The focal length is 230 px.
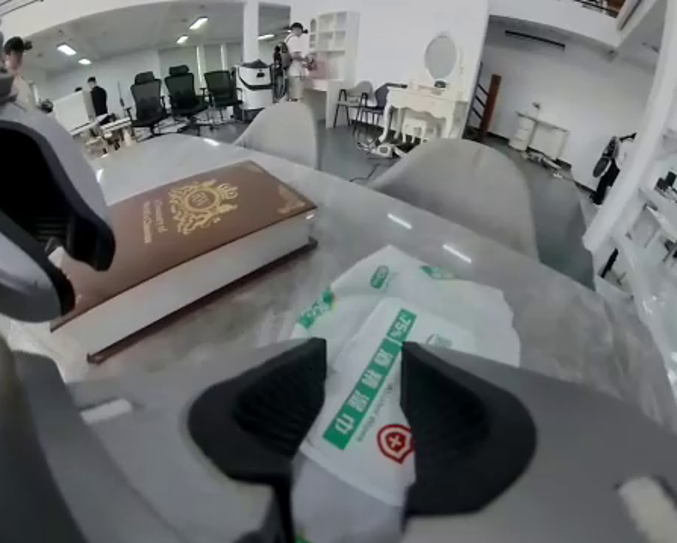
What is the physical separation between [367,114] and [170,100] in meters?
3.26

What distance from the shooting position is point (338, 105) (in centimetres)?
322.4

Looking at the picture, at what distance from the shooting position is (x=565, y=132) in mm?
2793

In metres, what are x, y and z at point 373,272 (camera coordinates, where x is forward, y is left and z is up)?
(0.160, -0.024, -0.001)

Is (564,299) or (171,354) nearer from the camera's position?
(171,354)

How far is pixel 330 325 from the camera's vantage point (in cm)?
13.4

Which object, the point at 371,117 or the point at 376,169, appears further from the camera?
the point at 371,117

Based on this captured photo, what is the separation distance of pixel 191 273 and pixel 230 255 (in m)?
0.03

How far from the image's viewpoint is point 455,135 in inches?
95.12

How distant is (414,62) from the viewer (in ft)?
7.42

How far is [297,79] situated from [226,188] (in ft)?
12.57

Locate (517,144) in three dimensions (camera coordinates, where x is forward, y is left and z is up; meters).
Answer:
(3.608, -3.949, 2.667)

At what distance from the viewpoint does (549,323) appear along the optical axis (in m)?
0.17

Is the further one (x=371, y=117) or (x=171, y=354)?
(x=371, y=117)

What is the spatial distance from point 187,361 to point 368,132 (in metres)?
3.82

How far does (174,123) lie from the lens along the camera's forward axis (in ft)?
10.90

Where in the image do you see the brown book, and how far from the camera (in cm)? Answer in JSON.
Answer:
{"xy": [188, 222], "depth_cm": 17.9}

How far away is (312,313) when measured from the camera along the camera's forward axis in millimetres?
143
